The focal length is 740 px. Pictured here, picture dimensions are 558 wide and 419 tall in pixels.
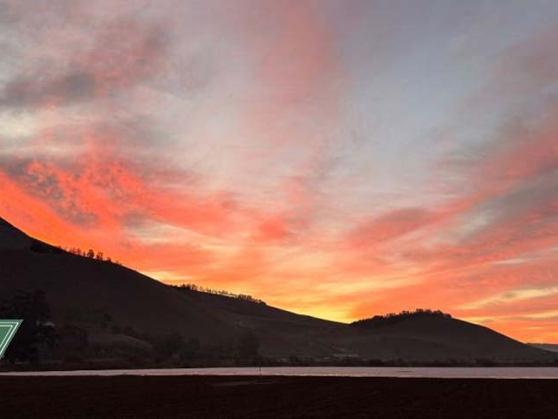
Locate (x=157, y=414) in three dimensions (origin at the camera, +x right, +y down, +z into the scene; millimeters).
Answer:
(-7469, 12543, 45464)

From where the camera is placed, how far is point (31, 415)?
1768 inches

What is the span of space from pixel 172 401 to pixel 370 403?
15263 millimetres

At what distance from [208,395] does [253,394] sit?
402 centimetres

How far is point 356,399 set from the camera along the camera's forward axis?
60163mm

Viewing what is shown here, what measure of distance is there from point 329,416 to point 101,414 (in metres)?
14.0

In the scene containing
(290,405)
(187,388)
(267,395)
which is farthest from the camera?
(187,388)

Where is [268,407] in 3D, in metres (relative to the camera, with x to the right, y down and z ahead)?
(-0.75, 13.57, 51.06)

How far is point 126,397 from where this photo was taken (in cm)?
6162

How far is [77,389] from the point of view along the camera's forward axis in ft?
240

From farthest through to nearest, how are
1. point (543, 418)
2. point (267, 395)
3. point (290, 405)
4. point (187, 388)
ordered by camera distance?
point (187, 388) > point (267, 395) > point (290, 405) > point (543, 418)

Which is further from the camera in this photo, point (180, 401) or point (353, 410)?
point (180, 401)

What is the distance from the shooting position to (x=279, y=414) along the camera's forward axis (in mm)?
44980

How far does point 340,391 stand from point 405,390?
722 cm

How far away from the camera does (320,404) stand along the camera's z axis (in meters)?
53.8

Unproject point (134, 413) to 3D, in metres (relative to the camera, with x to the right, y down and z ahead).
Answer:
(-8.96, 12.63, 45.94)

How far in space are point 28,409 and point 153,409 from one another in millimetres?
8259

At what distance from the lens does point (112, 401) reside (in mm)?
57302

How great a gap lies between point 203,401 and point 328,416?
1660 centimetres

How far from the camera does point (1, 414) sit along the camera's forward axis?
45.5 m

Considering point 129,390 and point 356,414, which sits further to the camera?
point 129,390

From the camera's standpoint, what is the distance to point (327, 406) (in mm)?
52139
